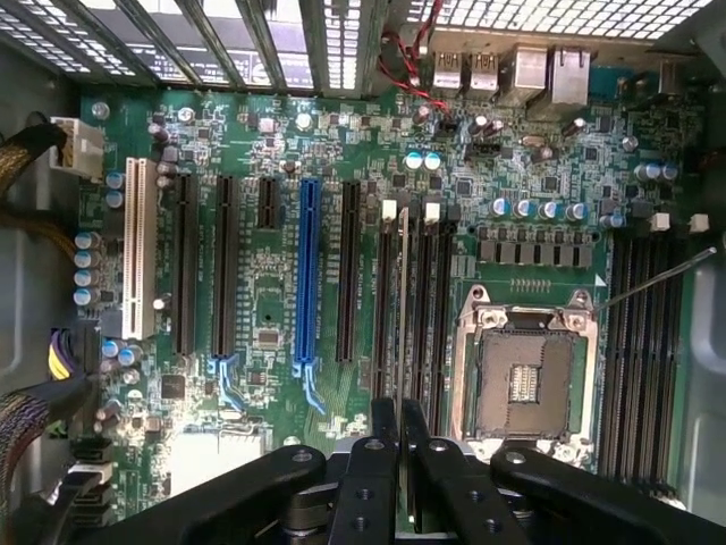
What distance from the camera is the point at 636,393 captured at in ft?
0.778

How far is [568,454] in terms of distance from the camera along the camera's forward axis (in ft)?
0.769

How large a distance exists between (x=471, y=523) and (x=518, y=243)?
0.175m

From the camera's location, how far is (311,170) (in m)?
0.226

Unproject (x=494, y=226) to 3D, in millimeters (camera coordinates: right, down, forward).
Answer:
(68, -26, 231)

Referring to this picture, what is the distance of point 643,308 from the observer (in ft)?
0.767

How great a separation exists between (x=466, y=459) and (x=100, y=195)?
211mm

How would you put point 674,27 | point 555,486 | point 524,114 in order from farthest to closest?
point 524,114
point 674,27
point 555,486

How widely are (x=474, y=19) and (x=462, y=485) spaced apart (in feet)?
0.581

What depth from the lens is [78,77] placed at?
0.697 feet

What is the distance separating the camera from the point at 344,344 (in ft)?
0.741

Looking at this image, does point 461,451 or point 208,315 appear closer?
point 461,451

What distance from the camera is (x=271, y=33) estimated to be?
0.163 meters

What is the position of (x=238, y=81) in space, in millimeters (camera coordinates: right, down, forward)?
(-59, -94, 211)

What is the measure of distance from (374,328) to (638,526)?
0.521 ft

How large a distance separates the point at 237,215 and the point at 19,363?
0.117m

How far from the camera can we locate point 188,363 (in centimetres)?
22.8

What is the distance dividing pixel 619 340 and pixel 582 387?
0.032 meters

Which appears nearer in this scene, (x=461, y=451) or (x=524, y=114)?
(x=461, y=451)

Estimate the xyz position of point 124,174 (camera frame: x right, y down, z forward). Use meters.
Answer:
(-0.117, -0.051, 0.217)

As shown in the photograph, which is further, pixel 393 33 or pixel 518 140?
pixel 518 140

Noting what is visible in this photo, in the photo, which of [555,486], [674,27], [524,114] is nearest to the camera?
[555,486]

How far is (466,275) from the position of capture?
0.231 m
